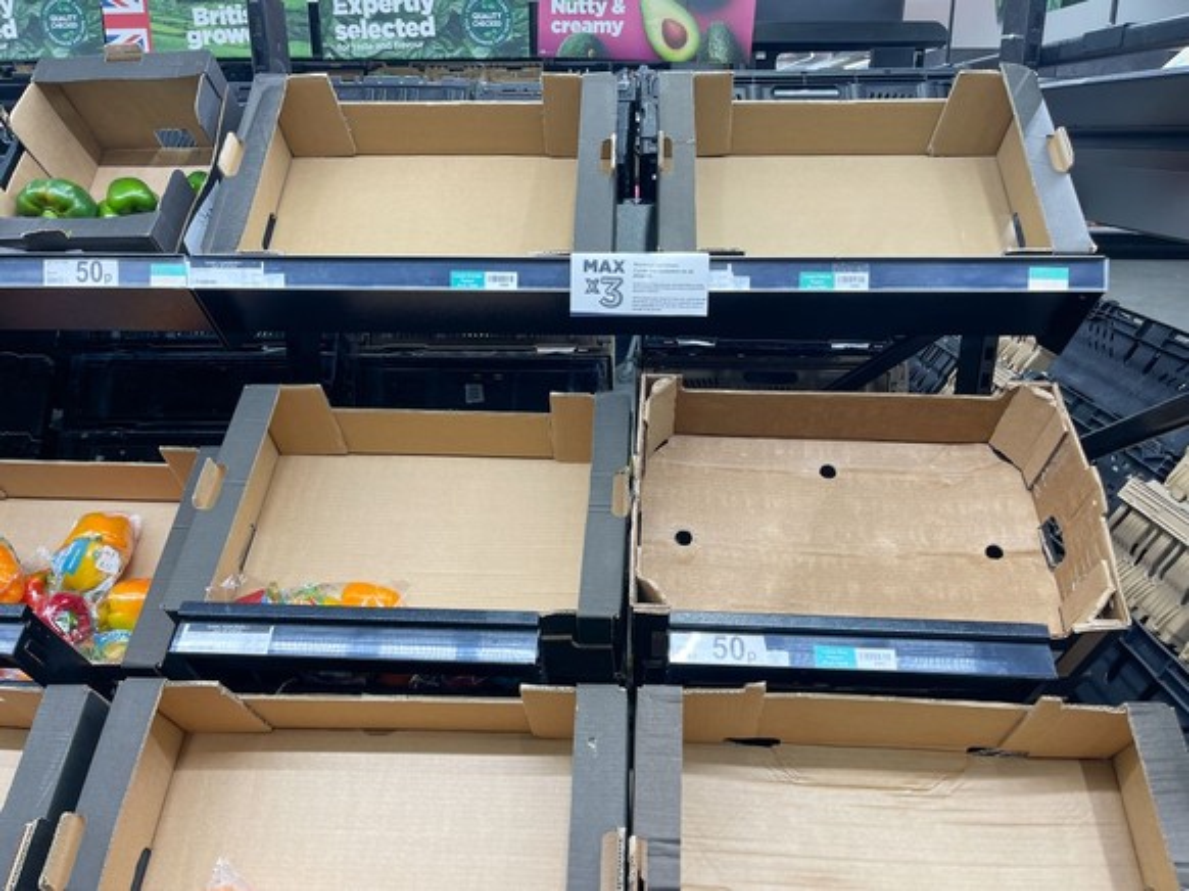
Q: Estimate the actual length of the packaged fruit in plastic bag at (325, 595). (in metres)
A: approx. 0.21 meters
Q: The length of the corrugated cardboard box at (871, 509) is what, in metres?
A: approx. 0.61 meters
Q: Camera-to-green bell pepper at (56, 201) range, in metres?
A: approx. 1.66 meters
